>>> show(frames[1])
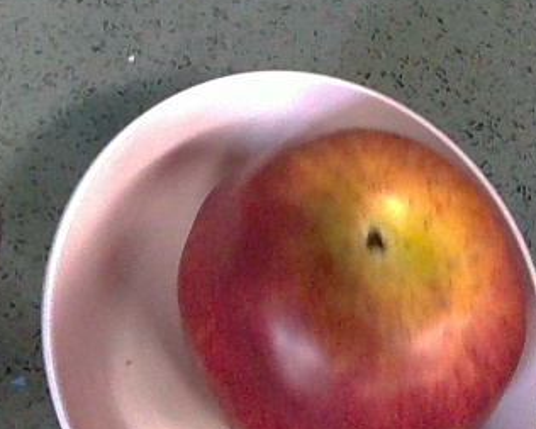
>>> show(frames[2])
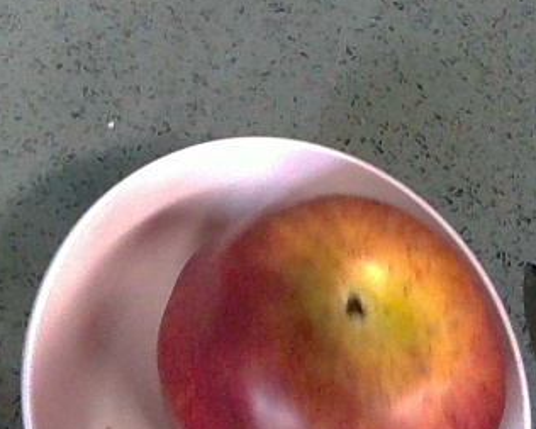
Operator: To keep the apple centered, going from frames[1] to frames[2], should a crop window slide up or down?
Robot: down
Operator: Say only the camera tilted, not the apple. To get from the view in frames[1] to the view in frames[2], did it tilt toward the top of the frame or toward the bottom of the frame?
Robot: toward the top of the frame
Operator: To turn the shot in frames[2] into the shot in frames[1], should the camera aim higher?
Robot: no
